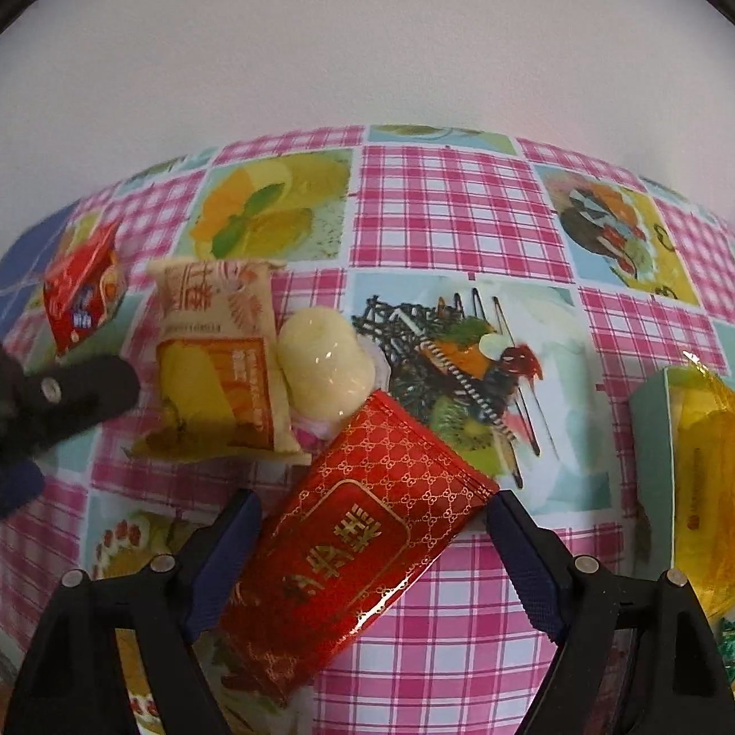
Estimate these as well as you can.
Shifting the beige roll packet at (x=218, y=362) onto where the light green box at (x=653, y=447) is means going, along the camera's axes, 161 millimetres to the right, 31 millimetres down and 8 millimetres back.
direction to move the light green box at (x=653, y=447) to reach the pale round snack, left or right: left
